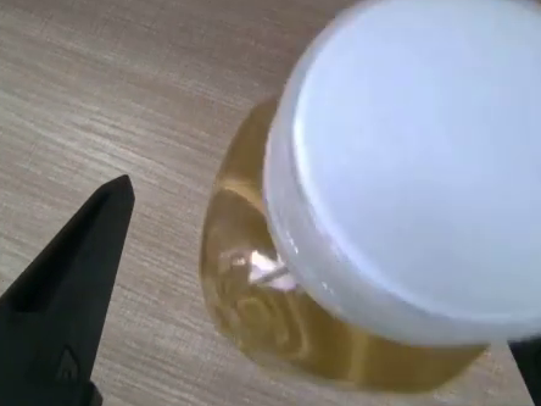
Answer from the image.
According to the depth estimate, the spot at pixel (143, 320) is 20 centimetres from the camera.
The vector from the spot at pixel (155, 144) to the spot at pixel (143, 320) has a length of 10 centimetres.
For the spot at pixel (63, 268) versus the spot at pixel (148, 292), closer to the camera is the spot at pixel (63, 268).
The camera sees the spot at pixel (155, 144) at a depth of 23 centimetres.
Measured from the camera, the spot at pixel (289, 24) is 26 centimetres away.
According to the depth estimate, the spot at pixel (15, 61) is 24 centimetres from the camera.
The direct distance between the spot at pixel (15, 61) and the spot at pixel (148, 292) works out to 17 centimetres.
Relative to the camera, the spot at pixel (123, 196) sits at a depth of 11 centimetres.
